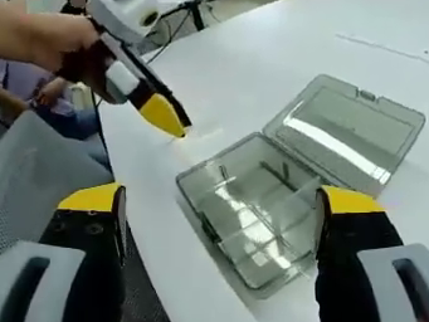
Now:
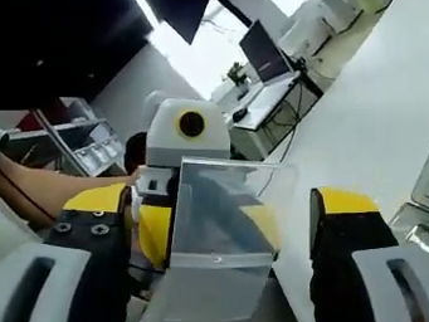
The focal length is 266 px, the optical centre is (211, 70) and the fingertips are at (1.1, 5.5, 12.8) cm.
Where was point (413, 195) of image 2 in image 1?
[264, 130]
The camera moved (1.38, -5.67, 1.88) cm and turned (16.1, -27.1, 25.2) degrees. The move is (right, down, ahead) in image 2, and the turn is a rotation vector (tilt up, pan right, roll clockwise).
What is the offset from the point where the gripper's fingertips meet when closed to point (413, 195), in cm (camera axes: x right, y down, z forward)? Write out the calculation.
Match in image 1: (264, 130)
Lens distortion: too large to triangulate
Depth by eye ≈ 20.7 cm
Right of the camera ≈ 22.5 cm
Down from the camera ≈ 13.9 cm
Offset = (right, down, depth) − fingertips = (22.5, 13.9, 20.7) − (1.1, 5.5, 12.8) = (21.4, 8.4, 7.9) cm
Would closing now pinch that exact spot? no
